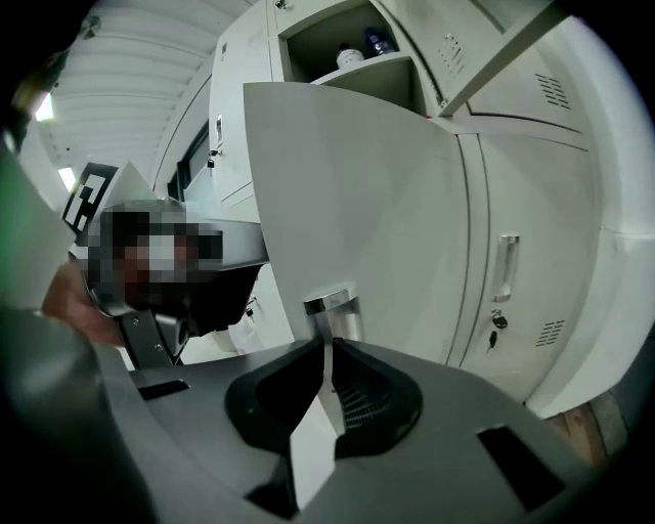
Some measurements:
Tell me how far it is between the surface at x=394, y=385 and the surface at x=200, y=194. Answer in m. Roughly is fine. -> Approx. 2.76m.
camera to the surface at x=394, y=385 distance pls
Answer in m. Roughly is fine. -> Approx. 0.05m.
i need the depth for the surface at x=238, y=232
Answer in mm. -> Approx. 86mm.
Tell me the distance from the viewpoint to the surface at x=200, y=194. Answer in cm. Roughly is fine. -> Approx. 176cm.
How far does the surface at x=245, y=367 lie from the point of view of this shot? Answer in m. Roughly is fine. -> Approx. 0.06m.
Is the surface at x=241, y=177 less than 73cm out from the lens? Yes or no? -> Yes.
